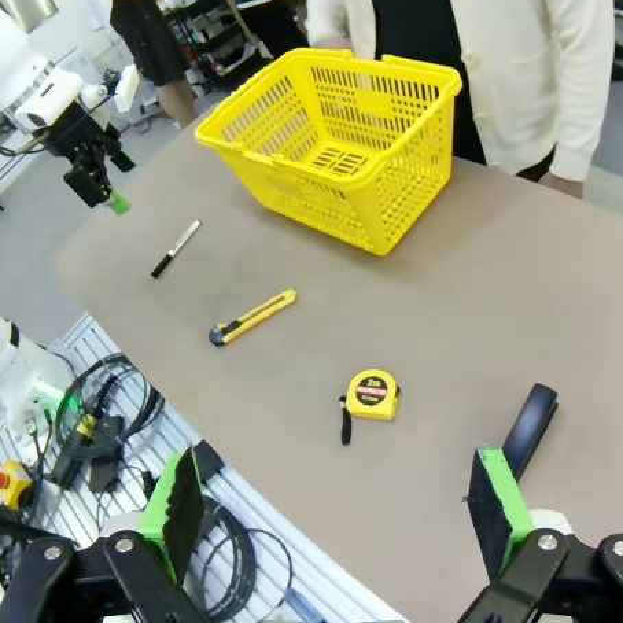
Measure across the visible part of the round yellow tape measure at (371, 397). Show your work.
Actual size ≈ 7.4 cm
Edges: (343, 414), (396, 384)
Apparent size = √((396 - 343)² + (414 - 384)²) = 61 px
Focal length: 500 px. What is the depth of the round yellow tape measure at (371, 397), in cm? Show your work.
Distance = focal length · actual size / apparent size = 500 · 7.4 / 61 = 60.7 cm
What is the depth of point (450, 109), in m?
0.625
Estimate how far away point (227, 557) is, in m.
0.680
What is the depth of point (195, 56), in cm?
288.1
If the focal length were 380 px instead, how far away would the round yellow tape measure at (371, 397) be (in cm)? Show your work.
Distance = focal length · actual size / apparent size = 380 · 7.4 / 61 = 46.1 cm
